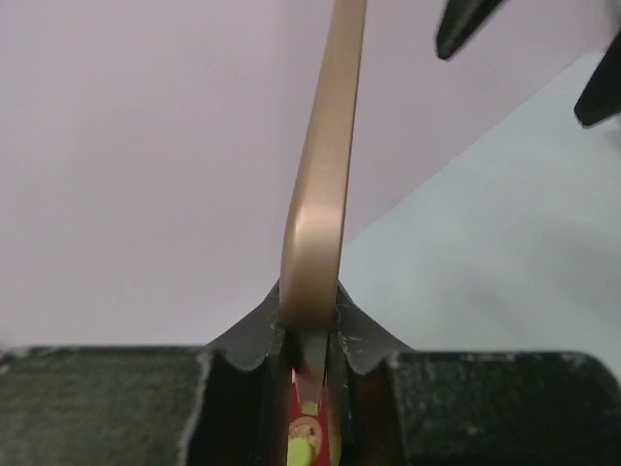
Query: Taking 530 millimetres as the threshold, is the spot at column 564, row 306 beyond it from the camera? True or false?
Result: false
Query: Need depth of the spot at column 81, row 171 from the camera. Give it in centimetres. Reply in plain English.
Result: From the lens, the spot at column 81, row 171 is about 56.2 centimetres away.
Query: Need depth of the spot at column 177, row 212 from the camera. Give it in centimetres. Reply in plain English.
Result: The spot at column 177, row 212 lies at roughly 61.9 centimetres from the camera.
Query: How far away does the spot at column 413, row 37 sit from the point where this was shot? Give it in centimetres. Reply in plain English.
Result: Looking through the camera, the spot at column 413, row 37 is about 57.9 centimetres away.
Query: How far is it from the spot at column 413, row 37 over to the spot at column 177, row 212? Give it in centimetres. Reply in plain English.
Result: The segment joining the spot at column 413, row 37 and the spot at column 177, row 212 has a length of 46.4 centimetres.
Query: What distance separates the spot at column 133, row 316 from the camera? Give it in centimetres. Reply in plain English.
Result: The camera sees the spot at column 133, row 316 at a depth of 68.6 centimetres.
